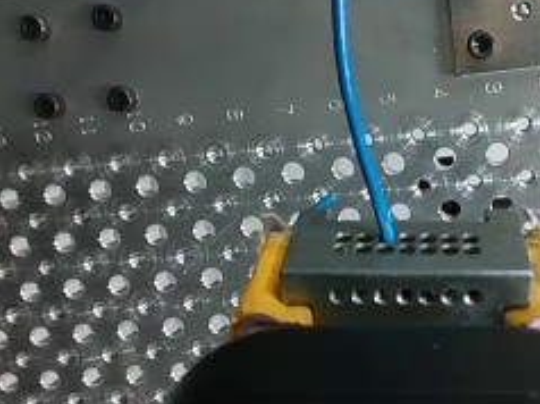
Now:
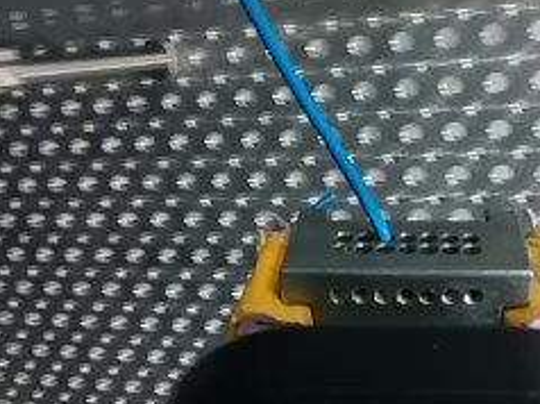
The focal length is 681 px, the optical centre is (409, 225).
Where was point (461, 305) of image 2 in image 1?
moved
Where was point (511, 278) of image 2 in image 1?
moved
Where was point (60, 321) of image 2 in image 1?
out of view
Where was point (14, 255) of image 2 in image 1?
out of view
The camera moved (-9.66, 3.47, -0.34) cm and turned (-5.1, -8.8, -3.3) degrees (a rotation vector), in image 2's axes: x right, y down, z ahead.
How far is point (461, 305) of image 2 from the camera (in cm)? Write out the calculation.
In image 1: it moved, so can't triangulate
Estimated depth ≈ 11.9 cm
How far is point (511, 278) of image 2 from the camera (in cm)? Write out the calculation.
In image 1: it moved, so can't triangulate
Estimated depth ≈ 11.7 cm
